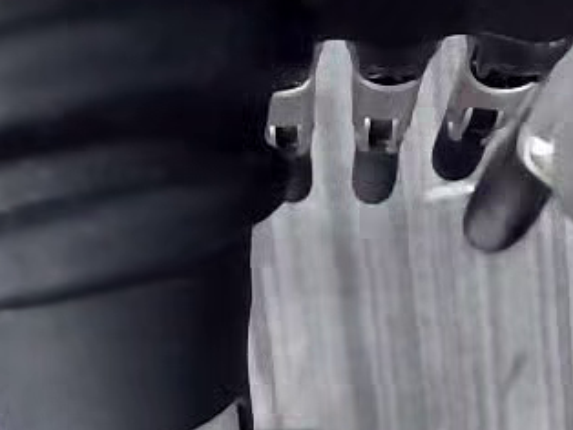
How far off is point 229,323 from point 90,321? I need it in mm. A rough figure will do. Number only. 21
So how far away from us is point 20,358 in this picture? I need it in mm. A rough figure will do. Number only. 66
How far back from the lens is point 263,143? I need it in mm. A rough figure will do. Number only. 73
Depth of point 347,323 from the viewer? I need it in mm. A rough figure will do. Number only. 656
Taking depth into account, what's the distance between point 347,323 and point 495,265? I need it in mm. A rough figure will do. Number only. 179
